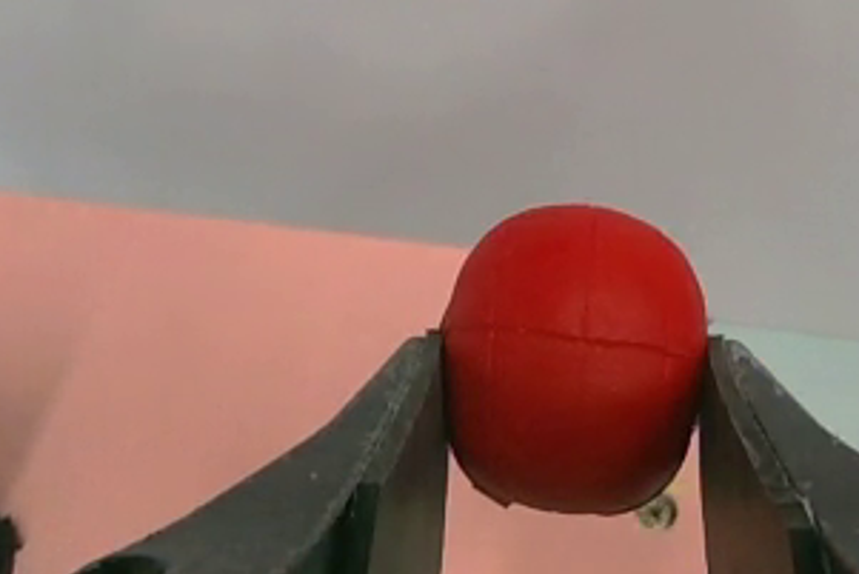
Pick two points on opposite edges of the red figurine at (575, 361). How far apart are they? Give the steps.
Actual size ≈ 3.9 cm
Endpoints: (575, 207), (575, 512)
Size in the image = 512 − 207 = 305 px
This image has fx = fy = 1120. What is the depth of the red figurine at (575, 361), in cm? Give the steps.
Depth = focal length × actual size / size in the image = 1120 × 3.9 / 305 = 14.3 cm
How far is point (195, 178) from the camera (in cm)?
75.2
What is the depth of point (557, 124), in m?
0.684
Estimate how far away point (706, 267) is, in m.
0.777
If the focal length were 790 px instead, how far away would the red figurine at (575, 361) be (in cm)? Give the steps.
Depth = focal length × actual size / size in the image = 790 × 3.9 / 305 = 10.1 cm
